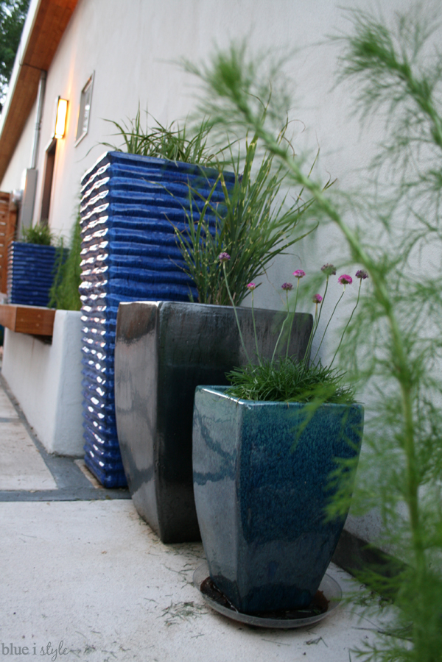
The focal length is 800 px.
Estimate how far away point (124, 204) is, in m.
2.091
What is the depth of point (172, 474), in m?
1.783
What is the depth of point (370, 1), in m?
1.812
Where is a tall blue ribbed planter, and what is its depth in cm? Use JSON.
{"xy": [127, 272], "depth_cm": 210.1}
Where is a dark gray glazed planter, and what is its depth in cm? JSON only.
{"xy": [168, 394], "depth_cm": 175.6}
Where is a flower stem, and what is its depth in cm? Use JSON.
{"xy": [236, 313], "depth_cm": 176.6}
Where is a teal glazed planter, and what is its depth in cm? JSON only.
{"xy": [268, 494], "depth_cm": 147.8}
